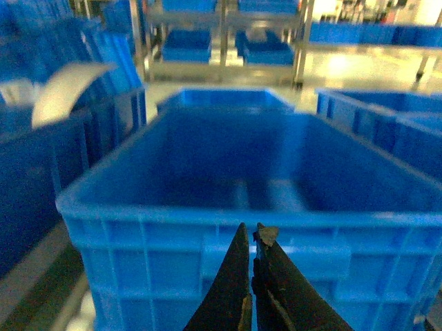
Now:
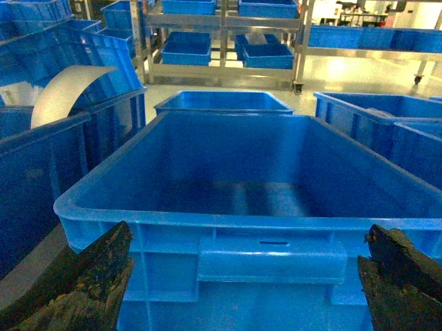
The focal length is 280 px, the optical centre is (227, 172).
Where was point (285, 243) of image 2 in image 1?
[288, 239]
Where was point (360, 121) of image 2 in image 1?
[361, 118]
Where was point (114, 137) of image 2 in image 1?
[115, 135]
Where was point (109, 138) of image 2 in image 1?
[110, 136]
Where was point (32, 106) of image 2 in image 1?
[32, 103]
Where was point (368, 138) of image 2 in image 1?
[370, 135]
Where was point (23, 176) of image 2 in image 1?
[24, 174]
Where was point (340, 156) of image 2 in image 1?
[342, 152]
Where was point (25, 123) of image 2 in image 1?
[26, 120]
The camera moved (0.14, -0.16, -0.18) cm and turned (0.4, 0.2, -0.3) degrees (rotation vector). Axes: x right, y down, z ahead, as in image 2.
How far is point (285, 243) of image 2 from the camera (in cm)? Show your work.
Match in image 1: (288, 239)
Lens distortion: small
Corrected for the turn = (288, 239) rotated by (-0.4, -0.2, 0.3) degrees = (287, 241)
Disparity in x = 287 - 285 = 2 px, too small to triangulate
Estimated depth ~ 19.2 cm
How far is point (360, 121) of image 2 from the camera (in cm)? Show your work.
Match in image 1: (361, 118)
Lens distortion: small
Corrected for the turn = (361, 118) rotated by (-0.4, -0.2, 0.3) degrees = (360, 121)
Disparity in x = 360 - 360 = 0 px, too small to triangulate
Estimated depth ~ 67.4 cm
